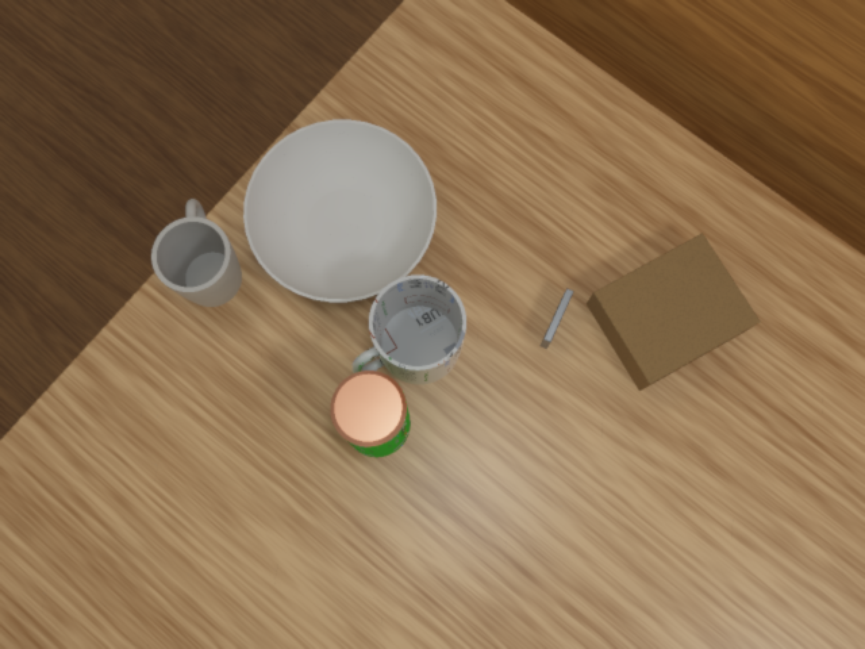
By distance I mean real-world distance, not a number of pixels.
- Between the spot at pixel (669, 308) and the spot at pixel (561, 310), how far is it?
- 10.3 centimetres
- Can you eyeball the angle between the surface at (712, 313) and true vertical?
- 90 deg
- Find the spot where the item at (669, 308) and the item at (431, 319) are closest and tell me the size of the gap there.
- 13.1 centimetres
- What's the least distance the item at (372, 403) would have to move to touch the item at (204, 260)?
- 15.9 centimetres
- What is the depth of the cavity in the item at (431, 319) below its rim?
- 9.3 centimetres
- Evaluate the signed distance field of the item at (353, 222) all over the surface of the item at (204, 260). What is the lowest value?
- 1.6 centimetres
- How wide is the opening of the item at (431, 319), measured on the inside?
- 8.1 centimetres
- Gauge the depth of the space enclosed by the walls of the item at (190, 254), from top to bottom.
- 7.7 centimetres
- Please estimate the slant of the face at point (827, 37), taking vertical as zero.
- 0 deg
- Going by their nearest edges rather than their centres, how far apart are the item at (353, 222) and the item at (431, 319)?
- 0.9 centimetres
